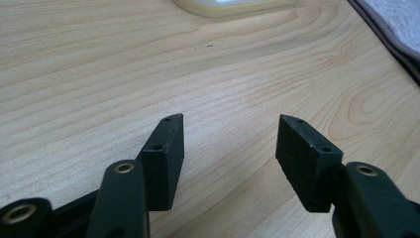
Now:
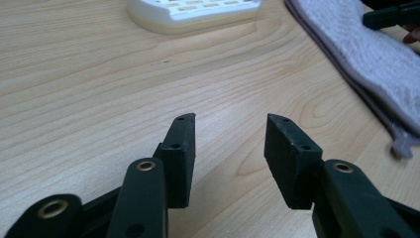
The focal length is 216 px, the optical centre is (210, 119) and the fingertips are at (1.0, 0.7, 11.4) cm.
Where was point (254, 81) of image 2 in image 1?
[298, 72]
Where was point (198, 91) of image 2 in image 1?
[244, 79]
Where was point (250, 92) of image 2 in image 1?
[296, 83]
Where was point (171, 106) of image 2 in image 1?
[219, 93]
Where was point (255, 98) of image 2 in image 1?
[301, 89]
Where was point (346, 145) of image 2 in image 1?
[398, 144]
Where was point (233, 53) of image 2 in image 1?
[275, 40]
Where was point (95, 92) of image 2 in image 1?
[141, 74]
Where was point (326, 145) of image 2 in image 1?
[377, 143]
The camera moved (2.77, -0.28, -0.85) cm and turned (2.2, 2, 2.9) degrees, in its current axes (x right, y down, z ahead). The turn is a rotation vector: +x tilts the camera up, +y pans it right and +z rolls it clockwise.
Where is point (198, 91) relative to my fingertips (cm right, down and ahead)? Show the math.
Match in image 1: (244, 79)
Lens distortion: small
Corrected for the turn = (244, 79) rotated by (-2.2, -2, -2.9) degrees = (234, 86)
Shift in x = 234 − 198 = 36 px
Pixels from centre = 234 − 210 = 24 px
Depth = (focal length × move right − pixels from centre × move ahead) ÷ shift = (216 × 2.77 − 24 × (-0.85)) ÷ 36 = (598.32 − (-20.4)) ÷ 36 = 618.72 ÷ 36 = 17.2 cm
Right of the camera = (x − centre x) × depth ÷ focal length = (198 − 210) × 17.2 ÷ 216 = -1.0 cm
Down from the camera = (y − centre y) × depth ÷ focal length = (91 − 119) × 17.2 ÷ 216 = -2.2 cm
From the fingertips = (right, down, depth) − fingertips = (-1.0, -2.2, 17.2) − (1.0, 0.7, 11.4) = (-2.0, -2.9, 5.8) cm
Between the fingers? no
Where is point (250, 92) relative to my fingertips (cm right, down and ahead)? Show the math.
Match in image 1: (296, 83)
Lens distortion: small
Corrected for the turn = (296, 83) rotated by (-2.2, -2, -2.9) degrees = (285, 88)
Shift in x = 285 − 250 = 35 px
Pixels from centre = 285 − 210 = 75 px
Depth = (focal length × move right − pixels from centre × move ahead) ÷ shift = (216 × 2.77 − 75 × (-0.85)) ÷ 35 = (598.32 − (-63.75)) ÷ 35 = 662.07 ÷ 35 = 18.9 cm
Right of the camera = (x − centre x) × depth ÷ focal length = (250 − 210) × 18.9 ÷ 216 = 3.5 cm
Down from the camera = (y − centre y) × depth ÷ focal length = (92 − 119) × 18.9 ÷ 216 = -2.4 cm
From the fingertips = (right, down, depth) − fingertips = (3.5, -2.4, 18.9) − (1.0, 0.7, 11.4) = (2.5, -3.1, 7.5) cm
Between the fingers? no
